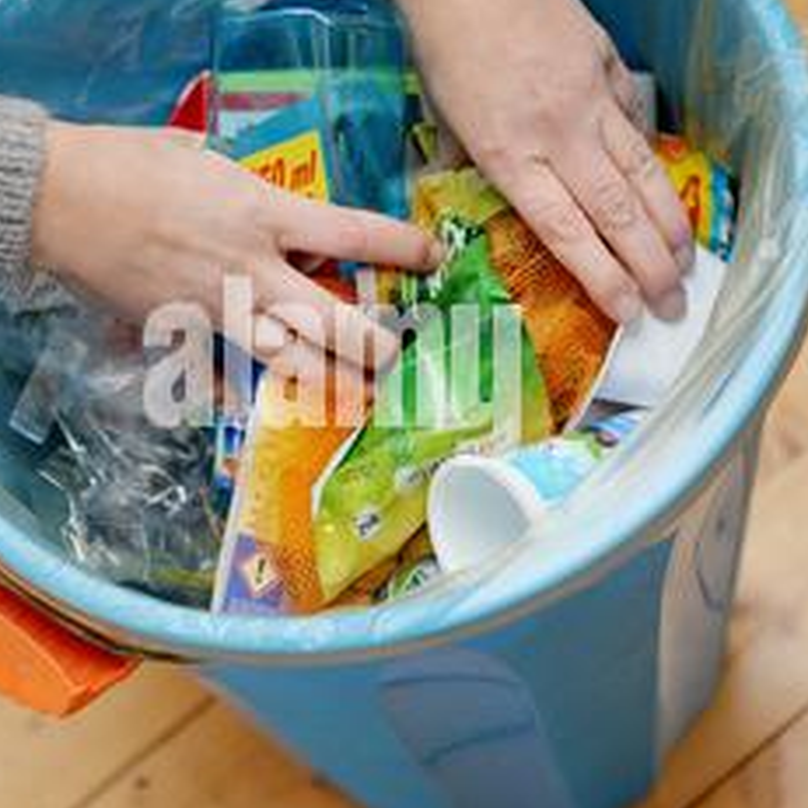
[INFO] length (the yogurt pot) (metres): 0.1
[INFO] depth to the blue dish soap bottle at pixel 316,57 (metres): 1.5
